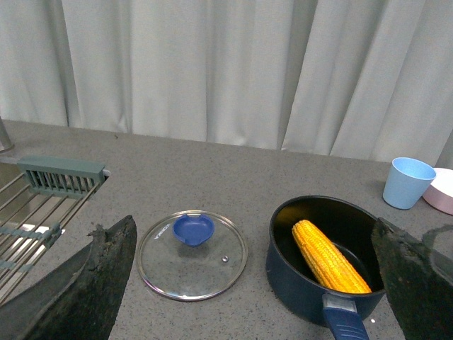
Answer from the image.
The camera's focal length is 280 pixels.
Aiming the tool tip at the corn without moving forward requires 13 centimetres to the right and 22 centimetres down.
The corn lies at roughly 35 centimetres from the camera.
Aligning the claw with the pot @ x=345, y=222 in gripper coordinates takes 18 centimetres to the right and 22 centimetres down.
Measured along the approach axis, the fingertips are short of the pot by 26 centimetres.
